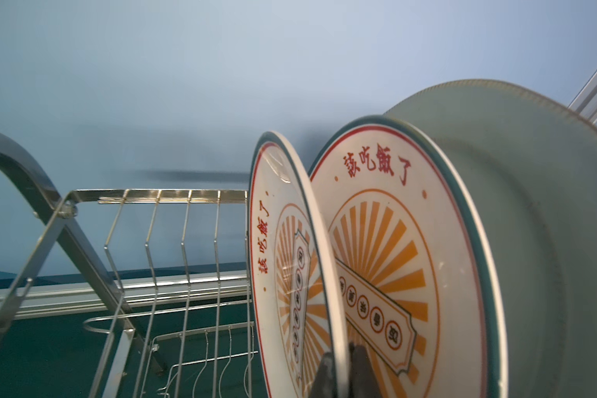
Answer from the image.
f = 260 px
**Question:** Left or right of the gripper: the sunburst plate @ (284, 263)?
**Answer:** left

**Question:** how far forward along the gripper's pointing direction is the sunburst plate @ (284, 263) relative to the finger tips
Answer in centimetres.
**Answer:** 8.4cm

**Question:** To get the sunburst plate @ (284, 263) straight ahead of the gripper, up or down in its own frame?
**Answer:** down

